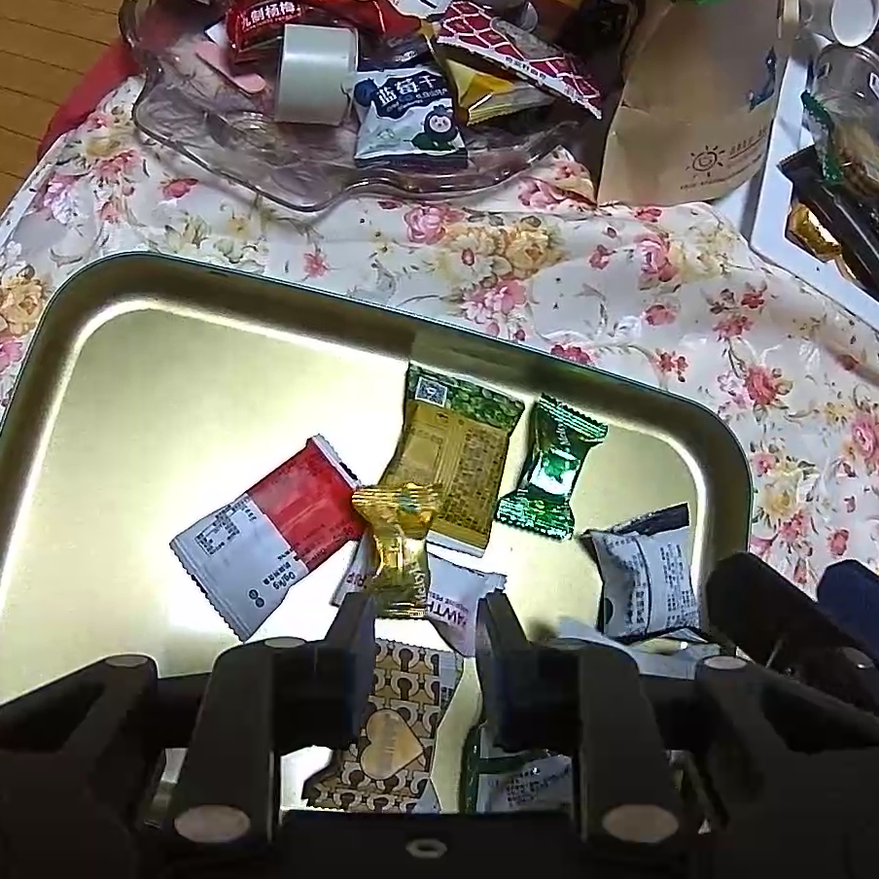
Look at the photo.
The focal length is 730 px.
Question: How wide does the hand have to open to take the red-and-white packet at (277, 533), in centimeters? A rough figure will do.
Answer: 4 centimeters.

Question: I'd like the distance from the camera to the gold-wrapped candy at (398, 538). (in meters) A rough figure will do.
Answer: 0.28 meters.

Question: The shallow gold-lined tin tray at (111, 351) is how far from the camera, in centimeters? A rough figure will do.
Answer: 28 centimeters.

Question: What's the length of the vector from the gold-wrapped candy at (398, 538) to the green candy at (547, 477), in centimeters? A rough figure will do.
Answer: 7 centimeters.

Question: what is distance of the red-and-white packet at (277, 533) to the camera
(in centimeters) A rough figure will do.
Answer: 27 centimeters.

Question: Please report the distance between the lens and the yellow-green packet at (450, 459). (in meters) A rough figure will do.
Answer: 0.29 meters.

